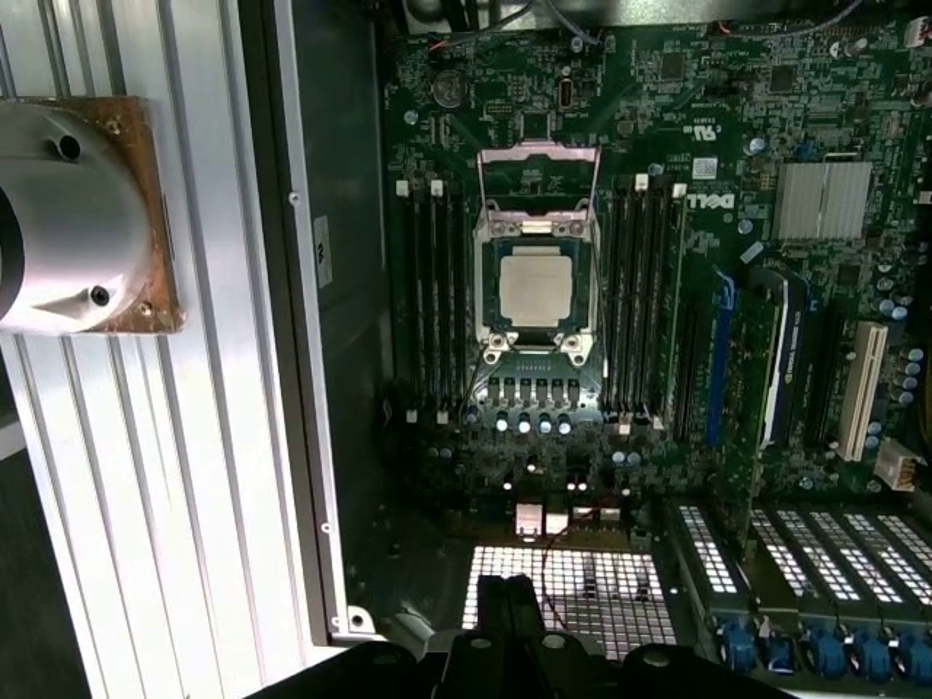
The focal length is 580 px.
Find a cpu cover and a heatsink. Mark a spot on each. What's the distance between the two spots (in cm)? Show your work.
Cpu cover: pixel (539, 178), depth ≈ 33.8 cm
Heatsink: pixel (823, 198), depth ≈ 31.6 cm
Difference in the image plane ≈ 15.6 cm
Depth difference = 33.8 - 31.6 = 2.2 cm
Straight-line distance = √(difference in the image plane² + depth difference²) = √(15.6² + 2.2²) = 15.8 cm
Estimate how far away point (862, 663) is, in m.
0.266
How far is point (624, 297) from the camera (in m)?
0.349
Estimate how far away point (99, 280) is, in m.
0.371
